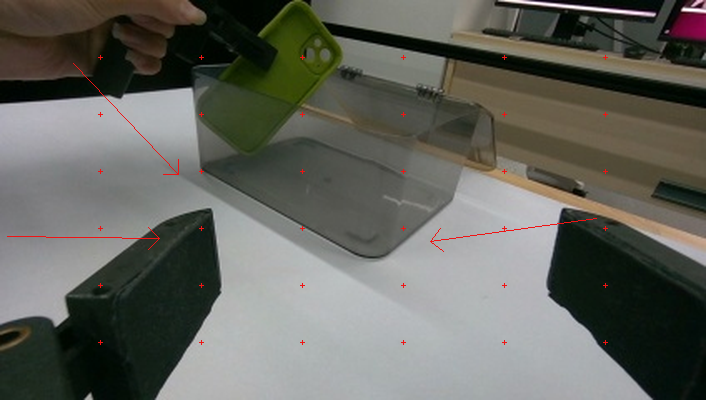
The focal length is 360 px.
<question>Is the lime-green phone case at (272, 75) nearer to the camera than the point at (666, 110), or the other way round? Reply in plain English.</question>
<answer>Of the point at (666, 110) and the lime-green phone case at (272, 75), the one in front from the camera's view is the lime-green phone case at (272, 75).</answer>
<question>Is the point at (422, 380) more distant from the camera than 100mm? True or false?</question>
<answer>true</answer>
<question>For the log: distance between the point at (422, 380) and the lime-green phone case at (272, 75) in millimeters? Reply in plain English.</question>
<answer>The actual distance between the point at (422, 380) and the lime-green phone case at (272, 75) is close to 304mm.</answer>
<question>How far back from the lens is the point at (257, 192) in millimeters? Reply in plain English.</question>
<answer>The scene depth at the point at (257, 192) is 323mm.</answer>
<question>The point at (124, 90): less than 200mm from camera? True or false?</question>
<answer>false</answer>
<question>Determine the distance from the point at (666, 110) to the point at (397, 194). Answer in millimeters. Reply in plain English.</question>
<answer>Between the point at (666, 110) and the point at (397, 194), the distance is 1300mm.</answer>
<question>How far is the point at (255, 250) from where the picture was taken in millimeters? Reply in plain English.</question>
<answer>The range from the camera to the point at (255, 250) is 267mm.</answer>
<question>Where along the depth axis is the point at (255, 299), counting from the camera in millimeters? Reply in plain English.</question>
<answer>The camera is separated from the point at (255, 299) by 225mm.</answer>
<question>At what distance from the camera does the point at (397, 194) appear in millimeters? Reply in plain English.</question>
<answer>The point at (397, 194) appears at a camera distance of 249mm.</answer>
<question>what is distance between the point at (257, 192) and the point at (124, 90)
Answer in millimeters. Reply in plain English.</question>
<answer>The point at (257, 192) and the point at (124, 90) sit about 135mm from each other.</answer>
